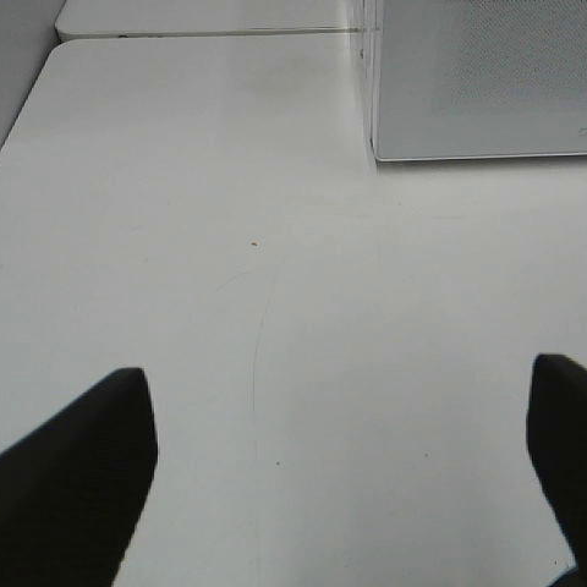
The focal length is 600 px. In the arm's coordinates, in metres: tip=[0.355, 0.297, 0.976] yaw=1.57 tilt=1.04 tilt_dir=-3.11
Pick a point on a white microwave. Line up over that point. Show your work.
White microwave: pixel (472, 78)
Spot straight below the gripper: below the picture
Offset right in the picture: about 0.097 m
Offset up in the picture: about 0.354 m
Picture right, in the arm's axes = (cos(yaw), sin(yaw)) = (cos(1.57), sin(1.57)) = (0.001, 1.000)
Picture up, in the arm's axes = (-sin(yaw), cos(yaw)) = (-1.000, 0.001)
Move = offset right * picture right + offset up * picture up = 0.097 * (0.001, 1.000) + 0.354 * (-1.000, 0.001) = (-0.354, 0.097) m
Target = tip + move = (0.355, 0.297) + (-0.354, 0.097) = (0.001, 0.394) m
Length of the move = sqrt((-0.354)^2 + 0.097^2) = 0.367 m
Lined up before moving (within 0.02 m)? 0.367 >= 0.02, so no
